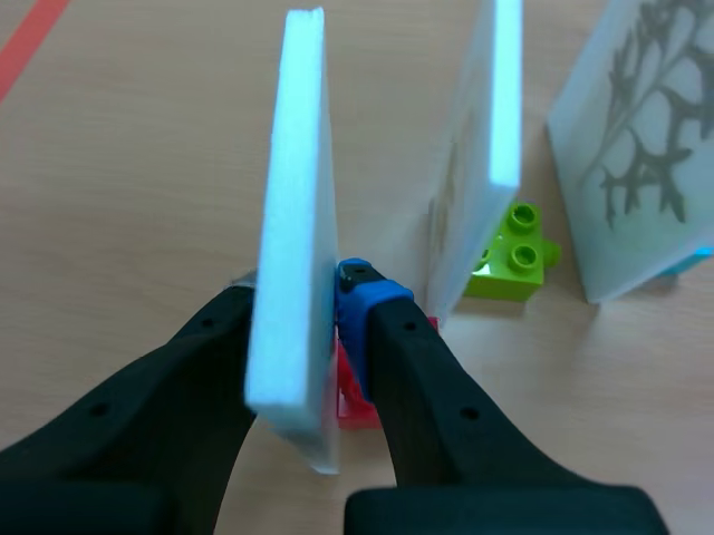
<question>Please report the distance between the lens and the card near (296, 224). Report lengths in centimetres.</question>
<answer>6.9</answer>
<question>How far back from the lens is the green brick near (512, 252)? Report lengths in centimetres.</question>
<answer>16.1</answer>
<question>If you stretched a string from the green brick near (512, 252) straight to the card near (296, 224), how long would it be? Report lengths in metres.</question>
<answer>0.113</answer>
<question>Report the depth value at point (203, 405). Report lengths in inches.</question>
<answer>3.3</answer>
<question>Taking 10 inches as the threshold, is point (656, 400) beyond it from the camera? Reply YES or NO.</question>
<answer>NO</answer>
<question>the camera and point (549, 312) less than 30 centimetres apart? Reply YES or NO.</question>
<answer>YES</answer>
